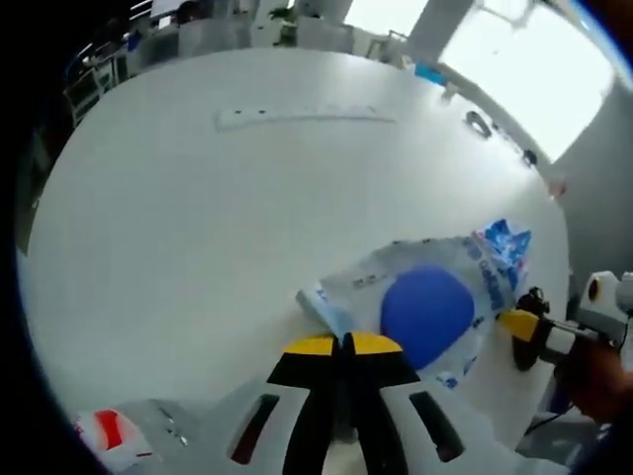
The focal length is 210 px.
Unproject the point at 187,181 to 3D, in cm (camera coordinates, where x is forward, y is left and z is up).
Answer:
(15.6, 14.2, 5.9)

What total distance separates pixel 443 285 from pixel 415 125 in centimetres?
34.0

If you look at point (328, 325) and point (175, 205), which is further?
point (175, 205)

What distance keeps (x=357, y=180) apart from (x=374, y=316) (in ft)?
0.459

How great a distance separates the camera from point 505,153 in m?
0.605

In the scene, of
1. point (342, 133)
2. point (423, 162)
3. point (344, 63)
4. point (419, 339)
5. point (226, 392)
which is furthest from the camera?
point (344, 63)

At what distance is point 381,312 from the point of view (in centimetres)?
13.8

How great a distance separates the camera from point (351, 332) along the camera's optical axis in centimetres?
10.5

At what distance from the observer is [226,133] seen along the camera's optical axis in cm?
19.8

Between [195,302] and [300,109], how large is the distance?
0.916ft

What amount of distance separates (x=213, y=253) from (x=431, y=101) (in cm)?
74.8

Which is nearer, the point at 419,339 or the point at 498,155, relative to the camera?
the point at 419,339

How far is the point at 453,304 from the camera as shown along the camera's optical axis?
150 millimetres

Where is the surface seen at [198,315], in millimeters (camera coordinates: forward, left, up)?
(114, 94, -48)

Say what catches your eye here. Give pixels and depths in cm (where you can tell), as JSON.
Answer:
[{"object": "long pale strip", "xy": [298, 116], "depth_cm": 24.7}, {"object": "red-and-white wrapper", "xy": [108, 430]}, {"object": "white table", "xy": [218, 246], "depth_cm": 14.0}, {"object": "blue oval sponge", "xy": [430, 312], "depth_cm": 14.2}]

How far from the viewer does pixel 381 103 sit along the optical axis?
356mm

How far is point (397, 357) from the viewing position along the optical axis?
8.0 cm

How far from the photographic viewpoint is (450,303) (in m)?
0.150
